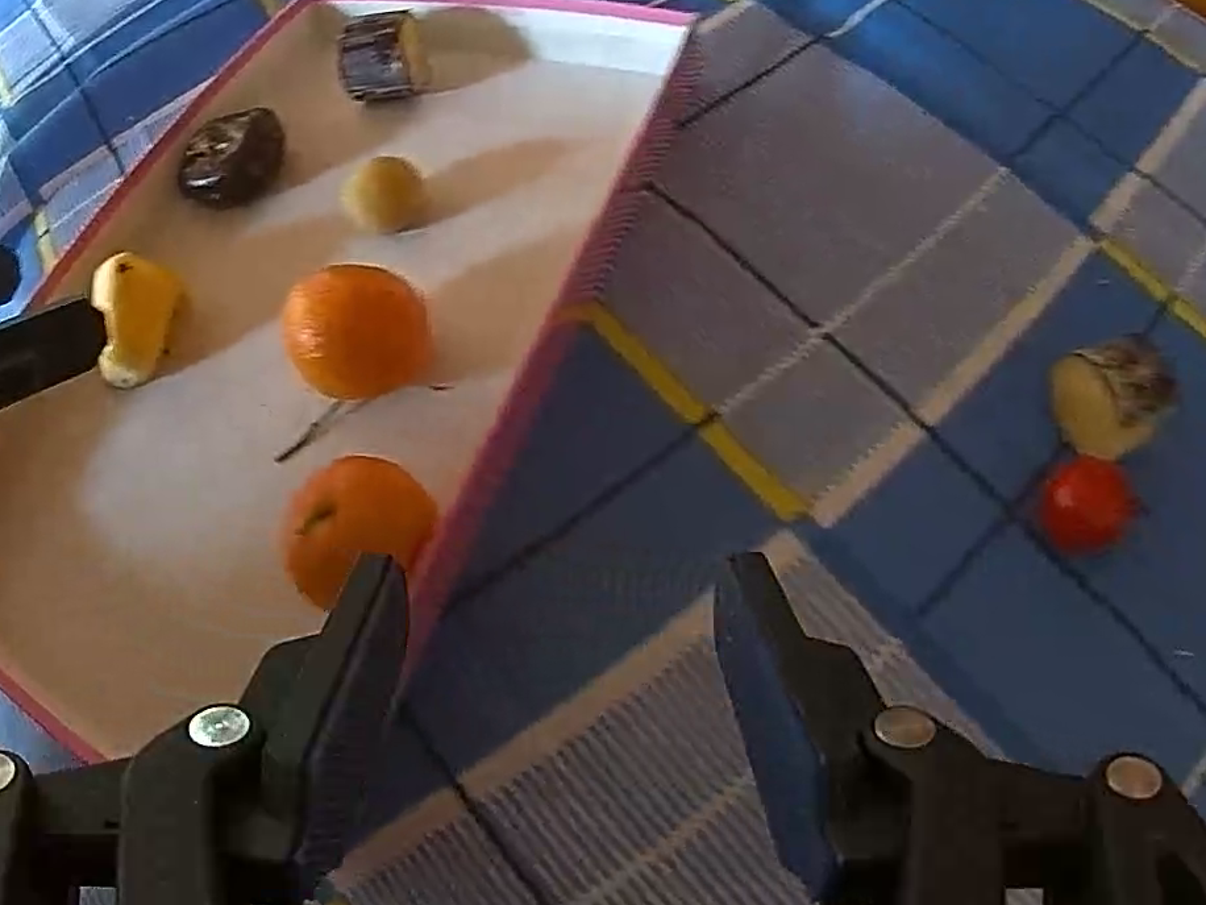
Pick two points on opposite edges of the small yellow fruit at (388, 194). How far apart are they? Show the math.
Physical size ≈ 2.9 cm
Edge pixels: (341, 194), (427, 194)
Apparent size = 427 - 341 = 86 px
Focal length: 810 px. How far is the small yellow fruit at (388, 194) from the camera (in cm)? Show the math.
Depth = focal length · physical size / apparent size = 810 · 2.9 / 86 = 27.3 cm
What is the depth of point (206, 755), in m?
0.070
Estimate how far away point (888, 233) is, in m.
0.247
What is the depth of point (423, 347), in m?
0.221
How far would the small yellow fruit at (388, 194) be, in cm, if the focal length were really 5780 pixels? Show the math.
Depth = focal length · physical size / apparent size = 5780 · 2.9 / 86 = 194.9 cm
